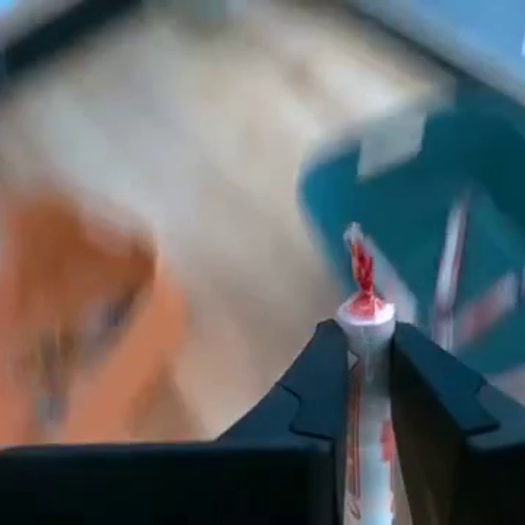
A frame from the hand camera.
Is the teal bin at (514,277) sitting left or right of the fingertips?

I'm going with right.

Quick sanity check: is the pink candy stick at (359,315) closer than 0.03m to the end effector tips? (yes/no)

Yes.

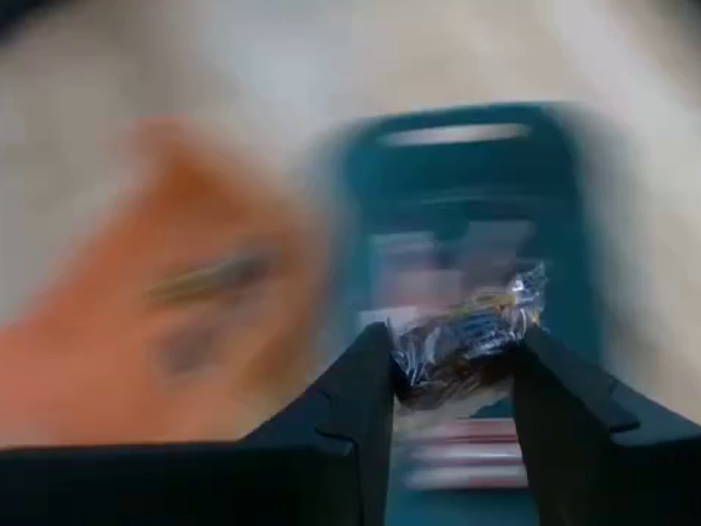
Is the teal plastic bin at (459,161) sitting left or right of the fingertips?

I'm going with right.

Quick sanity check: is the orange plastic bin at (151,292) closer than 0.4m to the end effector tips? (yes/no)

Yes.

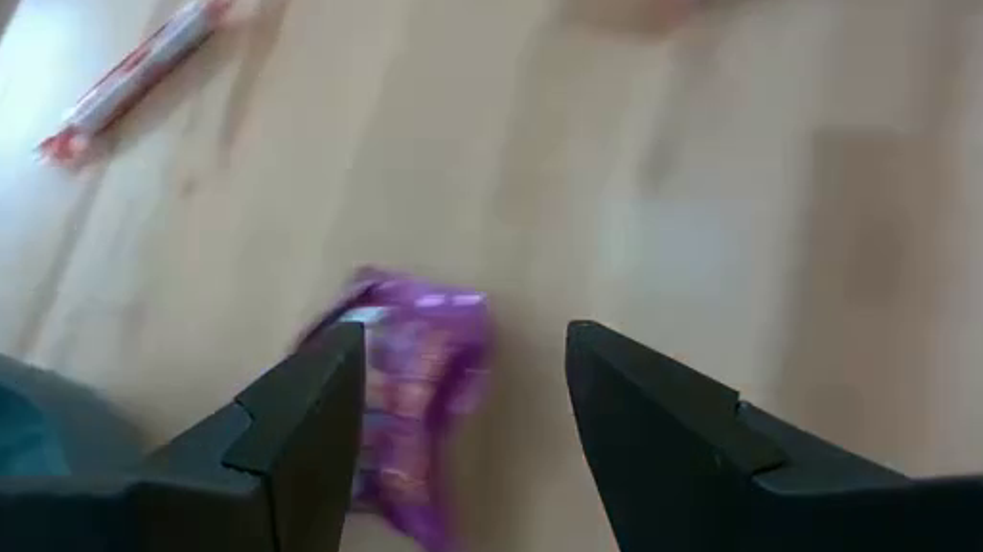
Is the magenta packet at (412,401) sitting left or right of the fingertips?

I'm going with left.

